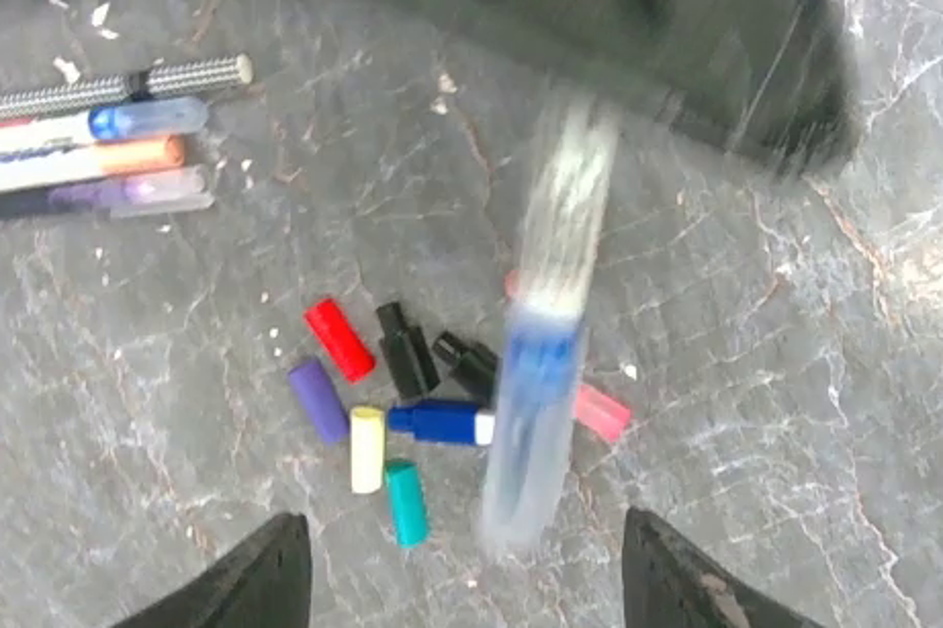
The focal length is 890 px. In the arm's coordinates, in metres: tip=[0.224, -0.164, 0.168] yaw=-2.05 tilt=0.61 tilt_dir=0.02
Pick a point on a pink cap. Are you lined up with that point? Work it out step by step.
Pink cap: pixel (604, 416)
Going straight down, the gripper lands at: (619, 314)
Error right in the image ≈ -0.002 m
Error up in the image ≈ -0.034 m
Image right, in the arm's axes = (cos(yaw), sin(yaw)) = (cos(-2.05), sin(-2.05)) = (-0.461, -0.887)
Image up, in the arm's axes = (-sin(yaw), cos(yaw)) = (0.887, -0.461)
Move = error right × image right + error up × image up = -0.002 × (-0.461, -0.887) + (-0.034) × (0.887, -0.461) = (-0.029, 0.017) m
Goal = tip + move = (0.224, -0.164) + (-0.029, 0.017) = (0.195, -0.147) m
Length of the move = √((-0.029)² + 0.017²) = 0.034 m
Lined up (within 0.02 m)? 0.034 ≥ 0.02, so no
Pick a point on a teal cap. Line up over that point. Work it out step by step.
Teal cap: pixel (399, 469)
Going straight down, the gripper lands at: (619, 314)
Error right in the image ≈ -0.077 m
Error up in the image ≈ -0.064 m
Image right, in the arm's axes = (cos(yaw), sin(yaw)) = (cos(-2.05), sin(-2.05)) = (-0.461, -0.887)
Image up, in the arm's axes = (-sin(yaw), cos(yaw)) = (0.887, -0.461)
Move = error right × image right + error up × image up = -0.077 × (-0.461, -0.887) + (-0.064) × (0.887, -0.461) = (-0.021, 0.098) m
Goal = tip + move = (0.224, -0.164) + (-0.021, 0.098) = (0.203, -0.066) m
Length of the move = √((-0.021)² + 0.098²) = 0.100 m
Lined up before moving (within 0.02 m)? 0.100 ≥ 0.02, so no
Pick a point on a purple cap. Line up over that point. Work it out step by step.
Purple cap: pixel (307, 381)
Going straight down, the gripper lands at: (619, 314)
Error right in the image ≈ -0.110 m
Error up in the image ≈ -0.030 m
Image right, in the arm's axes = (cos(yaw), sin(yaw)) = (cos(-2.05), sin(-2.05)) = (-0.461, -0.887)
Image up, in the arm's axes = (-sin(yaw), cos(yaw)) = (0.887, -0.461)
Move = error right × image right + error up × image up = -0.110 × (-0.461, -0.887) + (-0.030) × (0.887, -0.461) = (0.024, 0.111) m
Goal = tip + move = (0.224, -0.164) + (0.024, 0.111) = (0.248, -0.053) m
Length of the move = √(0.024² + 0.111²) = 0.114 m
Lined up before moving (within 0.02 m)? 0.114 ≥ 0.02, so no
